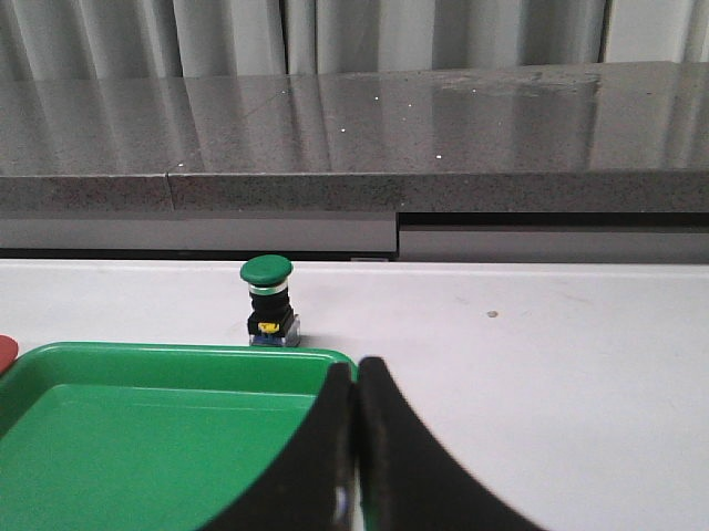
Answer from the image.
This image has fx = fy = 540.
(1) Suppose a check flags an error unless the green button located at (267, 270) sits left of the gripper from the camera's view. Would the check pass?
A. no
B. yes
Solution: B
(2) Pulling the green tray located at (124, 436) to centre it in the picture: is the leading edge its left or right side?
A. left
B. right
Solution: B
